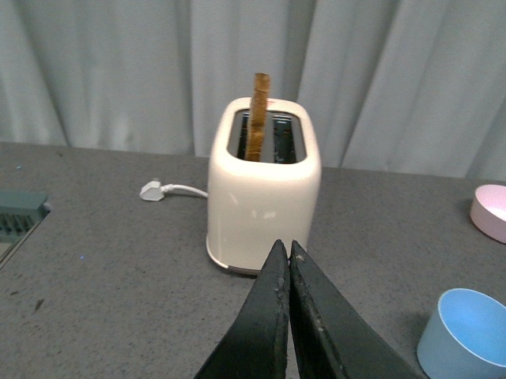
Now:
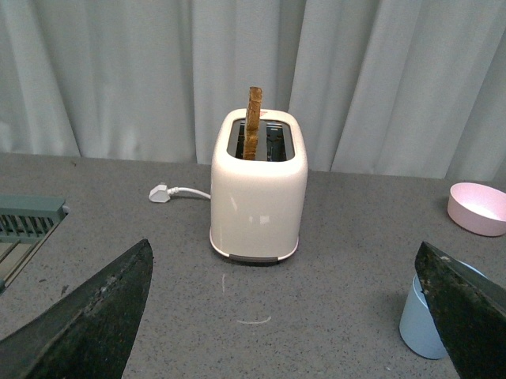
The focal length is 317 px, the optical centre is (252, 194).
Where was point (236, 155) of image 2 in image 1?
[238, 154]
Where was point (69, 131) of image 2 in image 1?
[55, 118]
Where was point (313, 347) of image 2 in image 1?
out of view
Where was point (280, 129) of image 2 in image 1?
[288, 123]
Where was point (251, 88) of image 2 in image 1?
[257, 75]
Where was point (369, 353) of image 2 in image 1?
out of view
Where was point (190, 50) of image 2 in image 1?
[188, 29]
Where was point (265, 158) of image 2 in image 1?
[271, 157]
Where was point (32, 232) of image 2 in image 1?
[12, 230]
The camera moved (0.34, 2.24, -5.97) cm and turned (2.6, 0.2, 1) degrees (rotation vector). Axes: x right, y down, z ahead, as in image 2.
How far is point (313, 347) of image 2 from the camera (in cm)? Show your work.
In image 1: out of view, so can't triangulate
Depth ≈ 37.2 cm
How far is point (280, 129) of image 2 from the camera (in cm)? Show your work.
In image 1: (288, 123)
Lens distortion: small
With the camera's turn undone = (288, 123) rotated by (-2.6, -0.2, -1) degrees = (285, 137)
Shift in y = 137 - 129 = 8 px, too small to triangulate
Depth ≈ 50.5 cm
